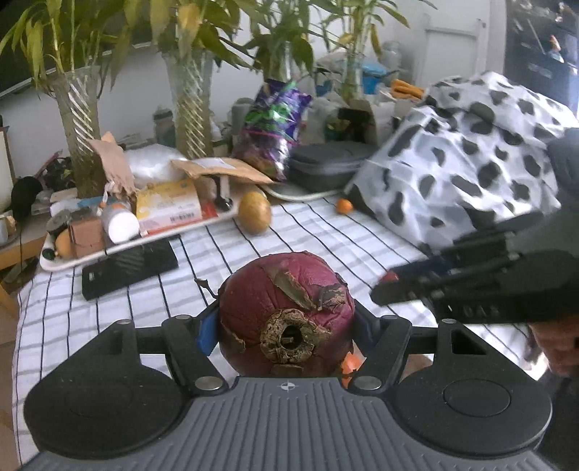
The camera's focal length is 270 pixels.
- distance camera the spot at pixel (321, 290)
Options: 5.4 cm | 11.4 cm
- 11.4 cm
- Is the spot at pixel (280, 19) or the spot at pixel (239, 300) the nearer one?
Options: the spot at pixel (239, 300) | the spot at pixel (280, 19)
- the spot at pixel (239, 300)
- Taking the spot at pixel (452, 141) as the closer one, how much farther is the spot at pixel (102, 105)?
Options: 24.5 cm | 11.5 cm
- 24.5 cm
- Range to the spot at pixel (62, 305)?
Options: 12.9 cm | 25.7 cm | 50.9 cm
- 25.7 cm
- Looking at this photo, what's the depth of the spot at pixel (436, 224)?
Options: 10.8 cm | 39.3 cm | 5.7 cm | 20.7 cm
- 39.3 cm
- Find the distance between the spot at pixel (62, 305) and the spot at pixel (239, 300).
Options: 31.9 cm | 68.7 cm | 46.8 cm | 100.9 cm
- 31.9 cm
